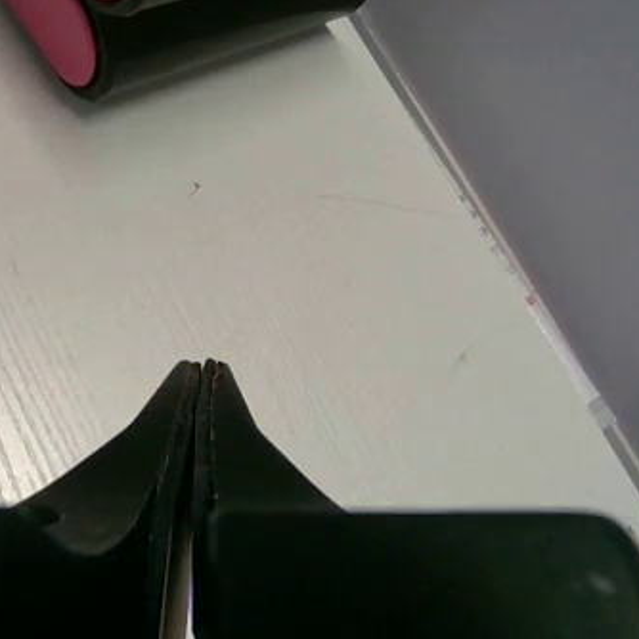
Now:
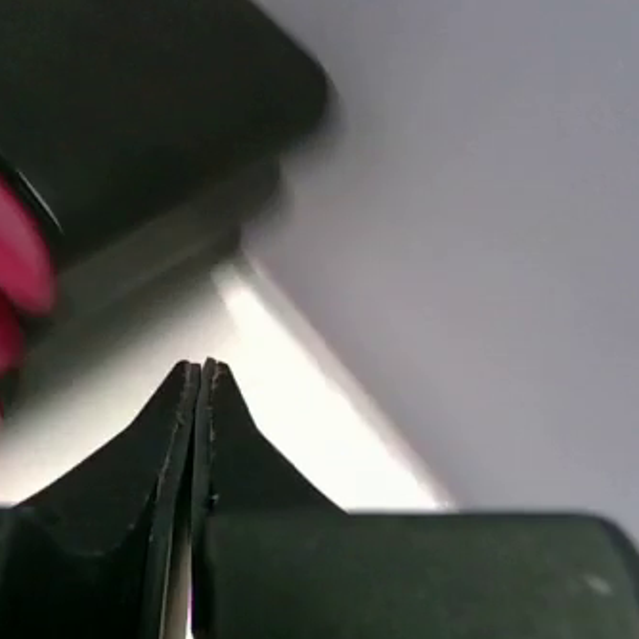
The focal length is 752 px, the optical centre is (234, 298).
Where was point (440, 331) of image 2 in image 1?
[577, 117]
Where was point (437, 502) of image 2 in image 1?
[533, 313]
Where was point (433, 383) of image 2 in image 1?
[555, 181]
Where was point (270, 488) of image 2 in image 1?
on the gripper
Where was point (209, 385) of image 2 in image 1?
on the gripper
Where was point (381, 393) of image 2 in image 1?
[493, 194]
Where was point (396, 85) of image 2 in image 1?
out of view
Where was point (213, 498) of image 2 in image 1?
on the gripper
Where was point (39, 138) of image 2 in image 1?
out of view
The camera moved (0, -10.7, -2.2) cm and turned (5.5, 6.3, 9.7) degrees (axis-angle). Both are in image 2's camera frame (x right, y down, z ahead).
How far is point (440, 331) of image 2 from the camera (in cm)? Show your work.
Match in image 1: (577, 117)
Lens distortion: small
Corrected for the turn = (577, 117) rotated by (-5.5, -6.3, -9.7) degrees = (449, 152)
Shift in y = 152 - 331 = -179 px
Pixels from centre = 152 - 298 = -146 px
Depth = (focal length * move down - pixels from centre * move ahead) / shift = (752 * (-10.7) - (-146) * (-2.2)) / (-179) = (-8046.4 - 321.2) / (-179) = -8367.6 / (-179) = 46.7 cm
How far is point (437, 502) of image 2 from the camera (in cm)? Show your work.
Match in image 1: (533, 313)
Lens distortion: small
Corrected for the turn = (533, 313) rotated by (-5.5, -6.3, -9.7) degrees = (446, 341)
Shift in y = 341 - 502 = -161 px
Pixels from centre = 341 - 298 = 43 px
Depth = (focal length * move down - pixels from centre * move ahead) / shift = (752 * (-10.7) - 43 * (-2.2)) / (-161) = (-8046.4 - (-94.6)) / (-161) = -7951.8 / (-161) = 49.4 cm
